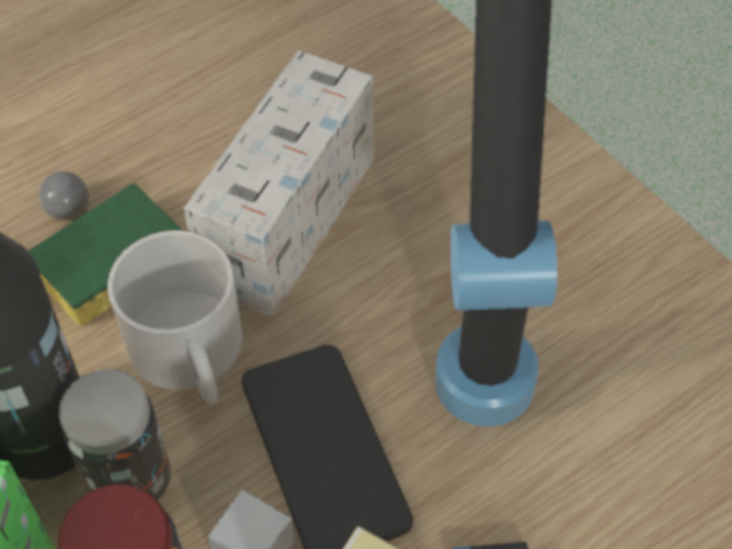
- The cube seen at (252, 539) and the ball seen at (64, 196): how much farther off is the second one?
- ~17.2 cm.
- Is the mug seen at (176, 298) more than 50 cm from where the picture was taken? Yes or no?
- Yes.
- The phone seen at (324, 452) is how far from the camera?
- ~85.9 cm.
